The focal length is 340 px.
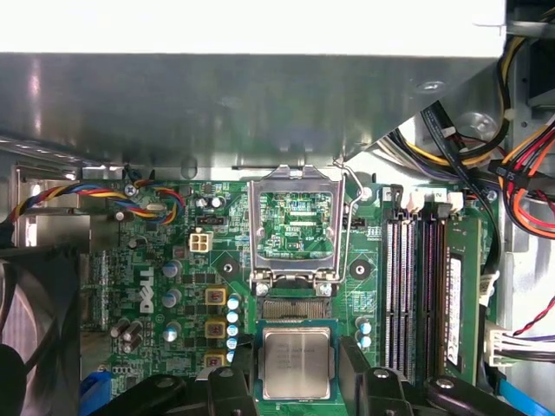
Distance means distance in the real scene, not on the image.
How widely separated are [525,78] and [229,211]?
0.190 m

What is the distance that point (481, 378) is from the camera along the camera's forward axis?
16.1cm

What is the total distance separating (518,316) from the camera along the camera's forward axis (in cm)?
20.5

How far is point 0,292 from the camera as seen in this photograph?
0.113 meters

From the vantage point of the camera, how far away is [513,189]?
0.162 metres

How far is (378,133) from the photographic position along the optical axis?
0.109 meters

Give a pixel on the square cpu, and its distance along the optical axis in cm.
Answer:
(297,363), 15.0 cm

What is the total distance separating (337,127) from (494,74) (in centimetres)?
16.2

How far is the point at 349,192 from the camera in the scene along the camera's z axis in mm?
195

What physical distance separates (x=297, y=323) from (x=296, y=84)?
0.376 feet

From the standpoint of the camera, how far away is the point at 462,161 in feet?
0.607

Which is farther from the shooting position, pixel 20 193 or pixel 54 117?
pixel 20 193

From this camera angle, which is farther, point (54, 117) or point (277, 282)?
point (277, 282)

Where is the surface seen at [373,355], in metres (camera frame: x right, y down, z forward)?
(0.055, 0.082, 0.195)

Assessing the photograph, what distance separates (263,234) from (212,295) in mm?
44

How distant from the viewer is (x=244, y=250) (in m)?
0.195

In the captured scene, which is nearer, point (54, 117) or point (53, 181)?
point (54, 117)

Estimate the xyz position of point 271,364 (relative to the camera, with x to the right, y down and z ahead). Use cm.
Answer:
(-0.3, 6.7, 15.0)
